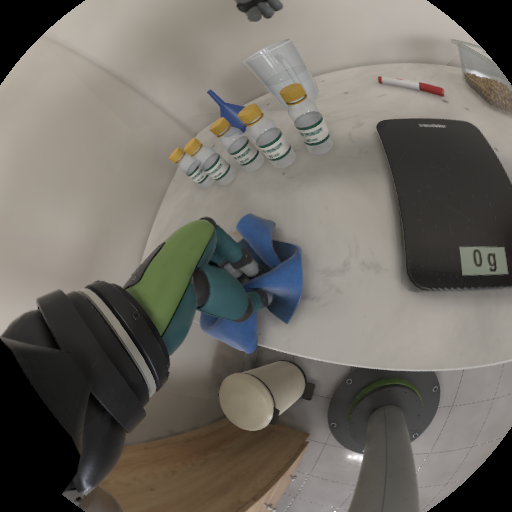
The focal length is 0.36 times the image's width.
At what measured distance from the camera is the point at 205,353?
67.6cm

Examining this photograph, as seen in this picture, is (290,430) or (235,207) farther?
(290,430)

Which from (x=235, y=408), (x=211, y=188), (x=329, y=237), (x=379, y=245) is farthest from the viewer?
(x=235, y=408)

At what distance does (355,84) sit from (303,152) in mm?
244

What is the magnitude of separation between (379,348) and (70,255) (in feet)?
2.014

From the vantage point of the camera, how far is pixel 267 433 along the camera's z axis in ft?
2.010

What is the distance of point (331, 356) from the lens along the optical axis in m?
0.141

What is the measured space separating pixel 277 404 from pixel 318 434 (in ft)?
1.505

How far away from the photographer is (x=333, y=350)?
0.466 ft

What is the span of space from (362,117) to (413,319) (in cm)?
28.4

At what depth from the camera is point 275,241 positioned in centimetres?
21.1

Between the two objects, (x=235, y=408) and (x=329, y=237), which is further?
(x=235, y=408)

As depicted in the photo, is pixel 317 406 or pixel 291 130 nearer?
pixel 291 130

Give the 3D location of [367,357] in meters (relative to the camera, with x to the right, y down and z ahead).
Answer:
(0.096, 0.087, 0.122)

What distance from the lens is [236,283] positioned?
113 millimetres

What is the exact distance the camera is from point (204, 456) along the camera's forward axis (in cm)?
38.4

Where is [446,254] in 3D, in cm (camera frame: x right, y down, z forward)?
(15.5, -0.1, 9.3)

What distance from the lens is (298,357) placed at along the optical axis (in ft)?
2.695

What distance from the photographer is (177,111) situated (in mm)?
497

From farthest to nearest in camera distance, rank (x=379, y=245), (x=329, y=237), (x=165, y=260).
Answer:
(x=329, y=237) > (x=379, y=245) > (x=165, y=260)

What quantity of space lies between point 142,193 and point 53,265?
0.343 meters

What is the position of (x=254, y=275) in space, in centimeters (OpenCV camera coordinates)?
(-0.1, 1.9, 17.7)

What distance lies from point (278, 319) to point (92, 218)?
52.1cm
